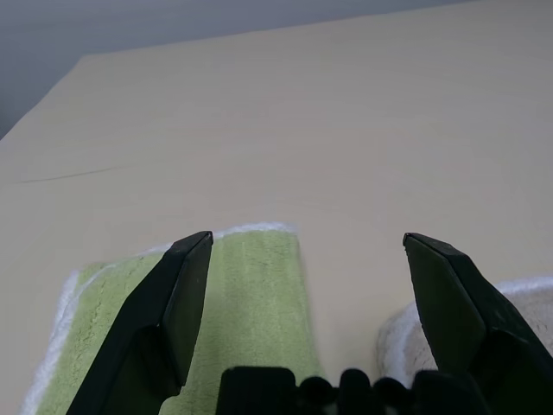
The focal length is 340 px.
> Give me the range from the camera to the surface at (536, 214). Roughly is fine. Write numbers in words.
Twenty-six centimetres.
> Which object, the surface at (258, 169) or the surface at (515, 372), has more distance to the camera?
The surface at (258, 169).
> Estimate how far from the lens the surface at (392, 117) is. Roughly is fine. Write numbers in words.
Forty-one centimetres.
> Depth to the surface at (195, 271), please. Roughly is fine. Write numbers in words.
Ten centimetres.
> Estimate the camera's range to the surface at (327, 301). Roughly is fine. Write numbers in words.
Twenty-two centimetres.
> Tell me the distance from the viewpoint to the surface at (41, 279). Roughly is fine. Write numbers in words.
Twenty-five centimetres.
